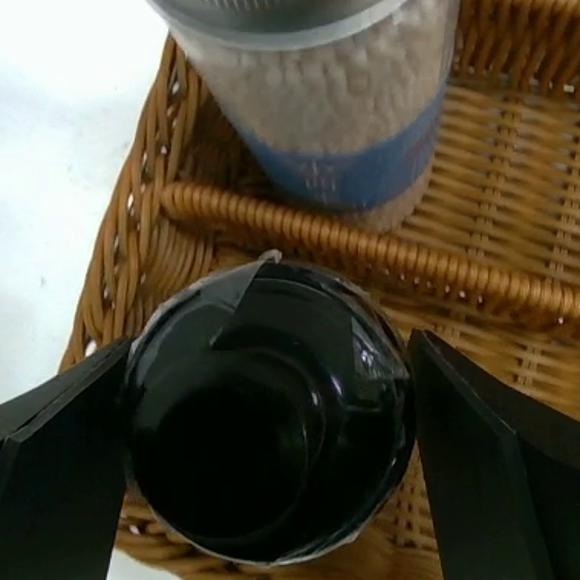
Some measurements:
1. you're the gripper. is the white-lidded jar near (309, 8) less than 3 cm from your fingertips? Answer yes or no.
no
